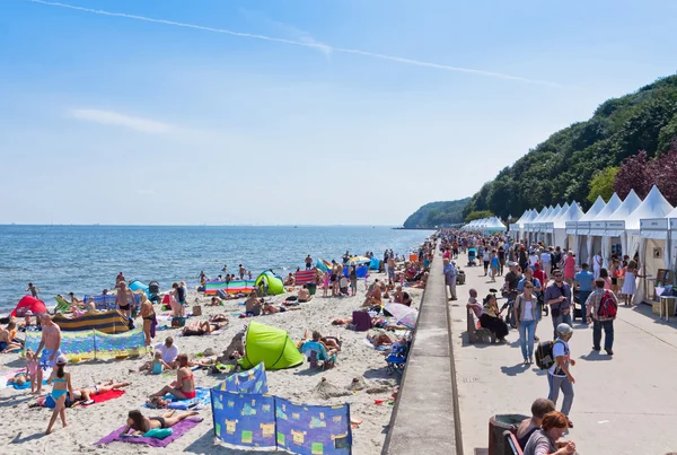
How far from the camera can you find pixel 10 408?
1035 centimetres

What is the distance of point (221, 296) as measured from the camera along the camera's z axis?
27.3 metres

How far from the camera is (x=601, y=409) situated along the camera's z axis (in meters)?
7.32

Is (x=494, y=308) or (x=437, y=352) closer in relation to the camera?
(x=437, y=352)

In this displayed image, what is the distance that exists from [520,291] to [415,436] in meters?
5.29

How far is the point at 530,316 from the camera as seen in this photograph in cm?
957

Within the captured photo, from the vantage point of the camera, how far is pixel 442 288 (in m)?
20.3

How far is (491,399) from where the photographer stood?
7.92 metres

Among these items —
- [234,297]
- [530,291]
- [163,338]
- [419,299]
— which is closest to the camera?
[530,291]

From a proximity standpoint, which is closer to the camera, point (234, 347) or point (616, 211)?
point (234, 347)

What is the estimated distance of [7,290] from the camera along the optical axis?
122ft

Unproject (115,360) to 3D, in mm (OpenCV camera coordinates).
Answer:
(-5592, 3341, 13906)

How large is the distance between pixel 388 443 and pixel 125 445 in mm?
4580

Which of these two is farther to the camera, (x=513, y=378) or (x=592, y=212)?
(x=592, y=212)

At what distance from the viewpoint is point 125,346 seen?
14180 millimetres

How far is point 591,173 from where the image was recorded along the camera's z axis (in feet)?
209

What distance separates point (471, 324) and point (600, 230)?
990cm

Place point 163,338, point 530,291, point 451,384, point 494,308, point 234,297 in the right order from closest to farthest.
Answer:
1. point 451,384
2. point 530,291
3. point 494,308
4. point 163,338
5. point 234,297

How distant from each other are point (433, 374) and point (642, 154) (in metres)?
43.5

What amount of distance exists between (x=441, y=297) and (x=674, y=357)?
840cm

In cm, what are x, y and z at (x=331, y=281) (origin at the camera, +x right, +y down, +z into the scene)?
(-35, 258, 2638)

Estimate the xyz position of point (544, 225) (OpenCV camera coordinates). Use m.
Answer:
(10.68, -0.12, 28.73)

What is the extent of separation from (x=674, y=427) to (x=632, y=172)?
41188mm
